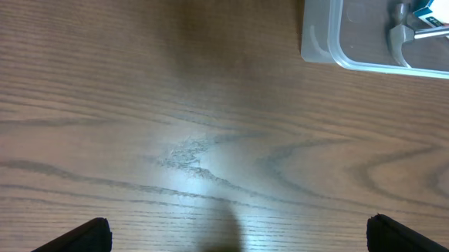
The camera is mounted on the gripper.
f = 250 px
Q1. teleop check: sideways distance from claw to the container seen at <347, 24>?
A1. 102 millimetres to the right

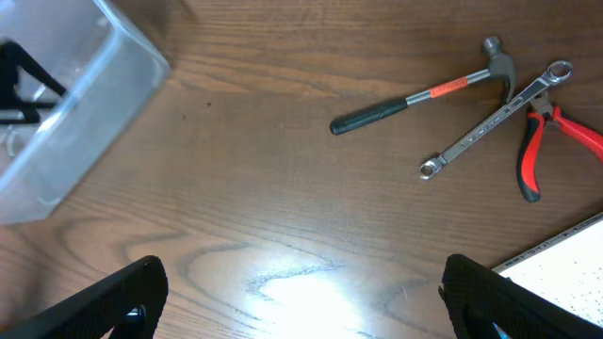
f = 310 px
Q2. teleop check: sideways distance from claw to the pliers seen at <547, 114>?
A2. 226 millimetres to the right

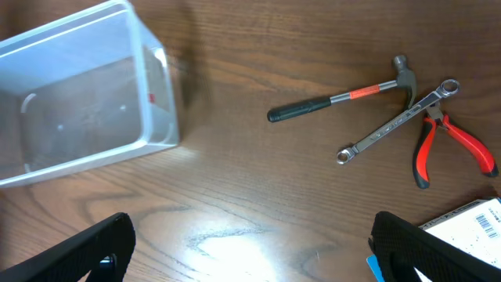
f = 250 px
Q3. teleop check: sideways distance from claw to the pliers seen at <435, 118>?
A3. 215 millimetres to the right

